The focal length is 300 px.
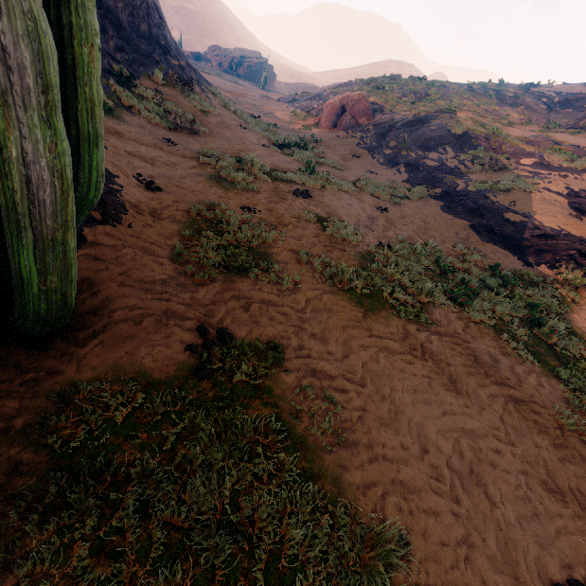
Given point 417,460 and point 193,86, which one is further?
point 193,86

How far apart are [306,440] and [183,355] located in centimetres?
158

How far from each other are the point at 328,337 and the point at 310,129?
21.1 metres

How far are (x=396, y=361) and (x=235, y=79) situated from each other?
60.7m

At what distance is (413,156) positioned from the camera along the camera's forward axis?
55.7ft

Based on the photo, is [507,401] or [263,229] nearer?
[507,401]

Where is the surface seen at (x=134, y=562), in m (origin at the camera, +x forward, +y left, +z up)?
(1.91, 1.01, -1.72)

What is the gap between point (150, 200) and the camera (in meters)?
5.94

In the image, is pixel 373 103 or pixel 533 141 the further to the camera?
pixel 373 103

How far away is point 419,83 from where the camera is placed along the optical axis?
94.9 ft

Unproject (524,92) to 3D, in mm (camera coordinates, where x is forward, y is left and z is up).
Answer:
(25474, -19336, 16736)

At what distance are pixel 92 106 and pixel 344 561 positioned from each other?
4.00 meters

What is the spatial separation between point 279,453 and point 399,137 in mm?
20979

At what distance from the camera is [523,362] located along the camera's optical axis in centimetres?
550

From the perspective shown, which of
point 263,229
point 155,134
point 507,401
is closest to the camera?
point 507,401

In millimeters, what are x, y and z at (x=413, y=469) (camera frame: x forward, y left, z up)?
(3081, -1222, -1794)

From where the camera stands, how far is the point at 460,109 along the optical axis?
21.9 m

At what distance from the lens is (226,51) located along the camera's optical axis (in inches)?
2428

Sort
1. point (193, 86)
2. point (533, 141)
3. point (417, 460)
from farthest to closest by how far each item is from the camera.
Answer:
point (533, 141)
point (193, 86)
point (417, 460)

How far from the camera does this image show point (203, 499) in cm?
220

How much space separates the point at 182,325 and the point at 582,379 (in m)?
6.84

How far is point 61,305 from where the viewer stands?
2.39 m

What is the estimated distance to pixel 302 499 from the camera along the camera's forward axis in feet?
8.04
